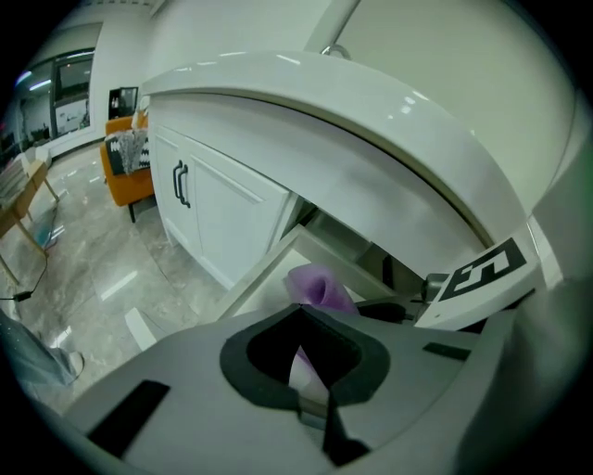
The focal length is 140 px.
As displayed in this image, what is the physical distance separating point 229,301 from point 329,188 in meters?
0.172

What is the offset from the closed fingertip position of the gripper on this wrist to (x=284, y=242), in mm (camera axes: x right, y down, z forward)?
(-29, -43, 107)

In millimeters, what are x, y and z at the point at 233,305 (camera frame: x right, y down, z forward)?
(-78, 83, 147)

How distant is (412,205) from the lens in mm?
120

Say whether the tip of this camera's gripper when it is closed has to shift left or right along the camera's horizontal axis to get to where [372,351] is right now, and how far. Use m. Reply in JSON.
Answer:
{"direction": "right", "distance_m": 0.022}

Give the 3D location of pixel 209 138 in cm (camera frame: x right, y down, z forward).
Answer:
(-15.5, -17.0, 19.2)

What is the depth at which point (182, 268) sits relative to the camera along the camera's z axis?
23.75 inches

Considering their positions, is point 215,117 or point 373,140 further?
point 215,117

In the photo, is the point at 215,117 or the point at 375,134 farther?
the point at 215,117

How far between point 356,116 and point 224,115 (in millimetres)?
197

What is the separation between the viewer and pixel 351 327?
0.063 meters

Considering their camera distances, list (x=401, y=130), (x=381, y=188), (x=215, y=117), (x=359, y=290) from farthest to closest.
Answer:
1. (x=359, y=290)
2. (x=215, y=117)
3. (x=381, y=188)
4. (x=401, y=130)

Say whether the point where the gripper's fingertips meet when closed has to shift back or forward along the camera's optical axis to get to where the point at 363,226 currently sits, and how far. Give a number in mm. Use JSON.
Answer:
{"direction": "forward", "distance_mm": 48}

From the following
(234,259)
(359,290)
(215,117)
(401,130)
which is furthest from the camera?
(234,259)

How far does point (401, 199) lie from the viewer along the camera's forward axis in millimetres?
124

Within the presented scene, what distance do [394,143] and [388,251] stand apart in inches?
4.93

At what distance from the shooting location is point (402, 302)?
11.5cm

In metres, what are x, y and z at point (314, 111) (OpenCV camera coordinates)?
(0.015, -0.115, 0.104)

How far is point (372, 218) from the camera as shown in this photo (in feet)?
0.488

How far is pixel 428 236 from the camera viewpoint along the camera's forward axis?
0.124 metres

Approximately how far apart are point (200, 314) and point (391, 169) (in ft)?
2.573

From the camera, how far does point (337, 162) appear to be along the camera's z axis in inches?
5.37

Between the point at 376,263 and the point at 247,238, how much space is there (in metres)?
0.423

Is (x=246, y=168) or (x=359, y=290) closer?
(x=246, y=168)

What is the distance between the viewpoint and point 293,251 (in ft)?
0.916

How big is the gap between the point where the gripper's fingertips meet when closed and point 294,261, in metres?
0.159

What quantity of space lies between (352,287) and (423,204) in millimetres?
197
